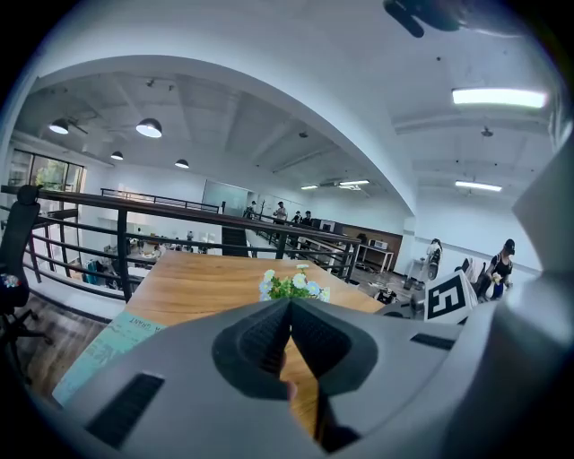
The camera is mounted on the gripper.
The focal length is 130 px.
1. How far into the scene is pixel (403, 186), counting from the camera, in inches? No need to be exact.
Approximately 92in
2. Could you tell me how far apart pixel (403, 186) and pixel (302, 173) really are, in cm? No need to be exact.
Approximately 401cm
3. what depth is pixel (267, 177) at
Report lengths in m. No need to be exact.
Approximately 5.61m
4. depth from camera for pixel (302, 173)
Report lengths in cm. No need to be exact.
Approximately 558cm
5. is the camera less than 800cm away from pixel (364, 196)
Yes
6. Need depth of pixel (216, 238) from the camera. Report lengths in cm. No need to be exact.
Approximately 419cm
